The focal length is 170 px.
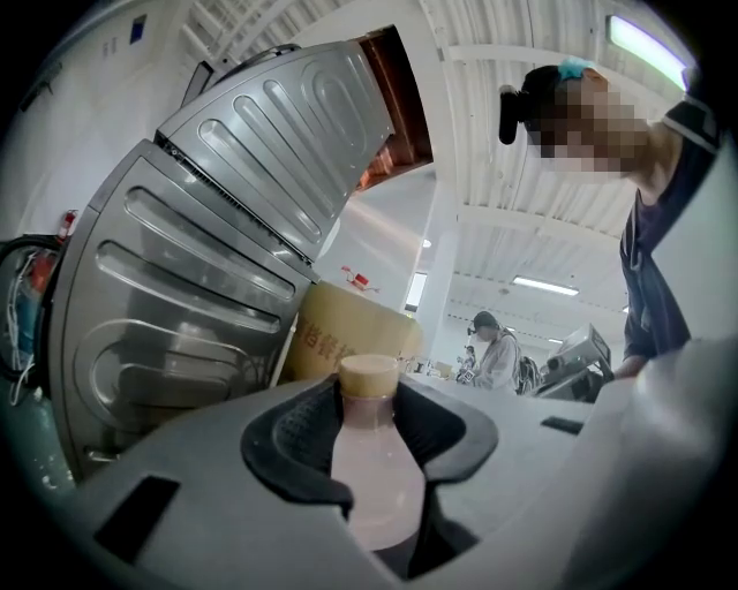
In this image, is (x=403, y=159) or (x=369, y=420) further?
(x=403, y=159)

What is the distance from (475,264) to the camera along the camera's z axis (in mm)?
3018

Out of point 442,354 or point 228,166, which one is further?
point 442,354

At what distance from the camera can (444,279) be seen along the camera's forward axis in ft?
6.696

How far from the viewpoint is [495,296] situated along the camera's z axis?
12.137 feet

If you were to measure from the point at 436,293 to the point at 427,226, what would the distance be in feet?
2.987

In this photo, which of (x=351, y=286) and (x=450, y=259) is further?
(x=450, y=259)

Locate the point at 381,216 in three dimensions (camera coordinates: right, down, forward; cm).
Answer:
(11.2, -74.0, 158.3)

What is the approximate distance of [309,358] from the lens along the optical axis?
63.5cm

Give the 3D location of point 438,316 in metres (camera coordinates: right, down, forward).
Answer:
(0.796, 0.268, 1.911)

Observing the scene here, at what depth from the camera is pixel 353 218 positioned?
67.49 inches

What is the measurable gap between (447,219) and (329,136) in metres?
1.973

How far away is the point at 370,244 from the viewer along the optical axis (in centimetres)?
149.9

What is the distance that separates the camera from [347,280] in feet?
2.550

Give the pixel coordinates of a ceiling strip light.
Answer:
[653, 50]

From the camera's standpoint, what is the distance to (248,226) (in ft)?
0.994

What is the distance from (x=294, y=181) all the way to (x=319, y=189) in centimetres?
8.7

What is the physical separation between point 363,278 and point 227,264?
1.862 feet
